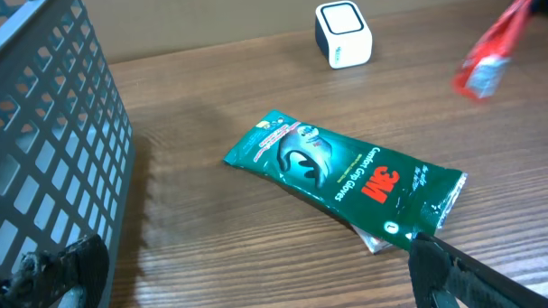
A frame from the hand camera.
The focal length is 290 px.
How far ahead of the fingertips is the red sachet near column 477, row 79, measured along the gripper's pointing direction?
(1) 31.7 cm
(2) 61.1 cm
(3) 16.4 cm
(3) 16.4 cm
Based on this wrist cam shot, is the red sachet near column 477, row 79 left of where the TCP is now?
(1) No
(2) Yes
(1) No
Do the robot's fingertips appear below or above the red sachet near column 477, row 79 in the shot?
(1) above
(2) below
(2) below
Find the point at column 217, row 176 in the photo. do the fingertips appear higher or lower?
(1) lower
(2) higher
(1) lower
